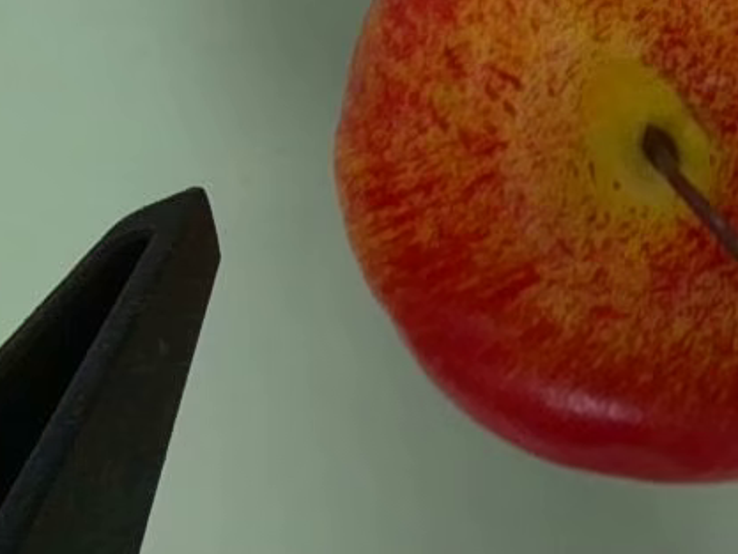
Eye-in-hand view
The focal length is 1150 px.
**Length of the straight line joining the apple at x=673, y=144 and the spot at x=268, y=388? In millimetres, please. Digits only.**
103

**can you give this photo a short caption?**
a red and yellow apple sits on a pale surface near a dark gripper finger.

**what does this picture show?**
a close-up of a red and yellow apple, partly cut off at the right edge, on a plain pale greenish surface, with a dark pointed gripper finger at the lower left.

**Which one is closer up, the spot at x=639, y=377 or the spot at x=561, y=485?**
spot at x=639, y=377

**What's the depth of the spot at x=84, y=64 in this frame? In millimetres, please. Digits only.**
199

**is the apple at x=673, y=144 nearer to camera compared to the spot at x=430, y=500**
Yes

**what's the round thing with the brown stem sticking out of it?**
it's an apple, possibly a fake one.

